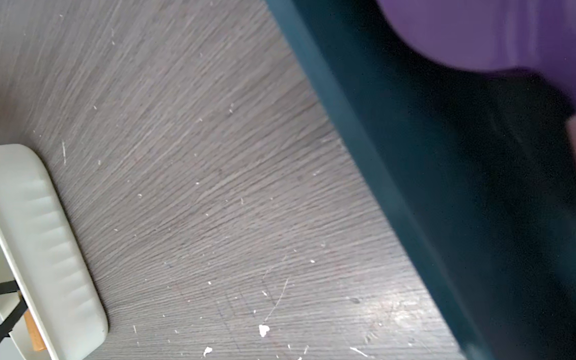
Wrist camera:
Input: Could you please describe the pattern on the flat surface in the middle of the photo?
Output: It has a streaky wood-grain pattern of fine lines.
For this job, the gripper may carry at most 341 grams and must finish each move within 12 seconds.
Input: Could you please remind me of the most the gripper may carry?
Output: 341 grams
Input: Which one is more in the foreground, pixel (124, 97) or pixel (60, 165)?
Output: Pixel (124, 97) is the nearer one.
Input: Which of pixel (18, 191) and pixel (171, 152) is at the front, depth-wise?
Output: pixel (171, 152)
Input: So how far away from us is the white ribbed box at (43, 239) in this picture in m? A rough figure will do.
Output: The white ribbed box at (43, 239) sits about 0.30 m away.
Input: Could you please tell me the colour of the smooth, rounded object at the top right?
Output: Purple
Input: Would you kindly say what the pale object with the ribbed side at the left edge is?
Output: It is an open box or basket with a few things inside.
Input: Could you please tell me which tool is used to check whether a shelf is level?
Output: A spirit level
Input: Which object has the greater depth, pixel (512, 53) or pixel (244, 2)?
Output: Pixel (244, 2) is further away.
